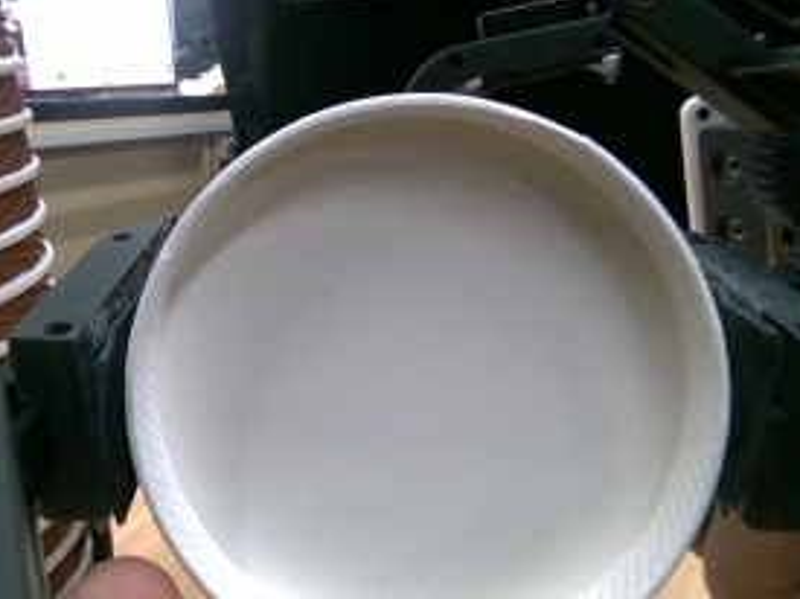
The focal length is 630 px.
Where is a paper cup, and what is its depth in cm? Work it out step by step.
Pixel: (426, 388)
Opposite edges: (132, 346), (722, 346)
Apparent span = 722 - 132 = 590 px
Real span: about 7.4 cm
Depth = focal length * real span / apparent span = 630 * 7.4 / 590 = 7.9 cm
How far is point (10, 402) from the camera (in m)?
0.075
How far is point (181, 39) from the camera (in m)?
2.100
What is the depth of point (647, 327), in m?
0.083
